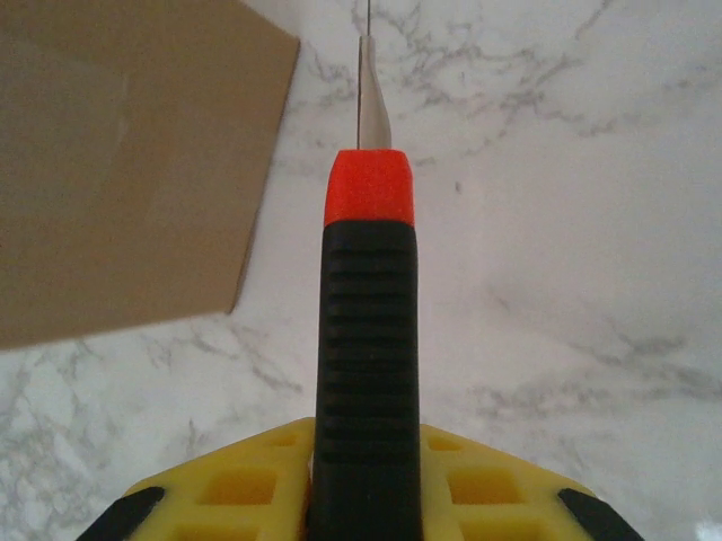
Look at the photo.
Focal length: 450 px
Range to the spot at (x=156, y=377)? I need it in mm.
It's about 254 mm away.
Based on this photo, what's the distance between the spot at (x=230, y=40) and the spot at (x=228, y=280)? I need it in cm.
About 10.3 cm, straight-line.
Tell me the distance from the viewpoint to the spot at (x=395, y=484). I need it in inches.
The spot at (x=395, y=484) sits about 2.3 in away.
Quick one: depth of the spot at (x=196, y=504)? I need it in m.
I'd say 0.060 m.
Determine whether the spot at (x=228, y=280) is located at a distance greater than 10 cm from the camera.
Yes.
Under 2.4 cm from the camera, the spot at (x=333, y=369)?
No.
